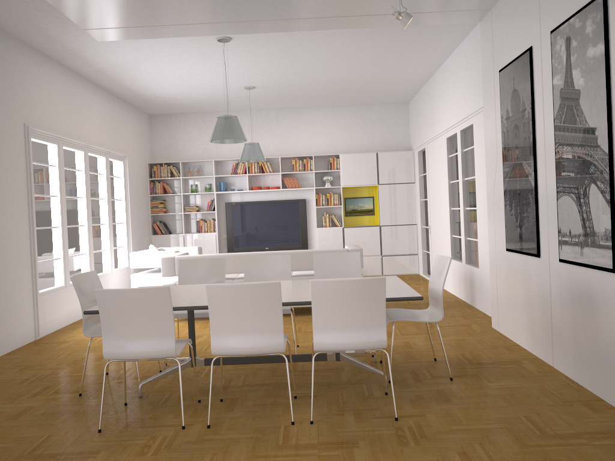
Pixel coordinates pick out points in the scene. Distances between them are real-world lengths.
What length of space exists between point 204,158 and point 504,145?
718cm

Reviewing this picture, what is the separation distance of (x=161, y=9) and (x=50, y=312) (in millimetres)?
3929

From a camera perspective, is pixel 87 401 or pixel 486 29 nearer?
pixel 87 401

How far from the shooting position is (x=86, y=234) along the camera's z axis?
7.78 m

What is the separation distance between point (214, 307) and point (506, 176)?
10.6ft

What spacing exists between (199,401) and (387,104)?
27.5 ft

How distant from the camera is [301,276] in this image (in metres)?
6.90

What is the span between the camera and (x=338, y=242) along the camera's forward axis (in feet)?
35.0

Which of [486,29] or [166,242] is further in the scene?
[166,242]

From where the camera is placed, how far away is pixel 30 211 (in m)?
6.19

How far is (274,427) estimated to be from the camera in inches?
132

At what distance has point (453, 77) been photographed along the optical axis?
296 inches

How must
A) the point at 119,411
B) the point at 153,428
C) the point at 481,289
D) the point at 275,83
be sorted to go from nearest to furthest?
1. the point at 153,428
2. the point at 119,411
3. the point at 481,289
4. the point at 275,83

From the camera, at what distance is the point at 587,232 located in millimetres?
3657

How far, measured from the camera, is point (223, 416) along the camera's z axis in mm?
3592

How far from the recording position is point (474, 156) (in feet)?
22.6

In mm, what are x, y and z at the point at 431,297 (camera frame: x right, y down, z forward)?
(1057, 666, 4538)

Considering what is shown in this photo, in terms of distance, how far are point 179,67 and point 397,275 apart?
5.73 meters

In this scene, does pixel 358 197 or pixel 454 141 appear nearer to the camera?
pixel 454 141

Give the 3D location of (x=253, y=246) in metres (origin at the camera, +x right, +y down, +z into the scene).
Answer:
(-1.10, 0.55, 10.91)

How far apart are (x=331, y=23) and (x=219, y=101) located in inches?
188

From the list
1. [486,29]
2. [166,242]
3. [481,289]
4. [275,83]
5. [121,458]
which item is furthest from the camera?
[166,242]

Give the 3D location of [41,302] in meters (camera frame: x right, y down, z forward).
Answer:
(-3.19, 1.00, 6.37)
